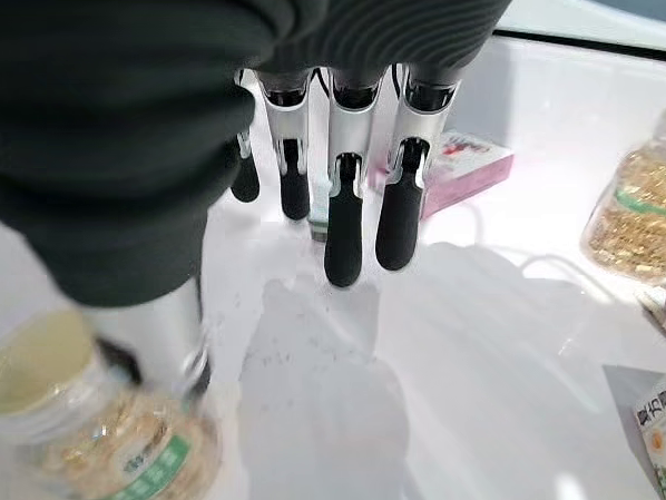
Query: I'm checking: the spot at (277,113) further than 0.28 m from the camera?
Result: No
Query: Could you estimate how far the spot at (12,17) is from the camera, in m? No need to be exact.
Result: 0.03 m
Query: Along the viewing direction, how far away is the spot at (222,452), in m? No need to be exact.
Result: 0.16 m
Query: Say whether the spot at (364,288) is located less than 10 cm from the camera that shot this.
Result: No
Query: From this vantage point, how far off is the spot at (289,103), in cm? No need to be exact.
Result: 11 cm
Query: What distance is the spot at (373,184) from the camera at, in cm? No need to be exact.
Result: 30 cm
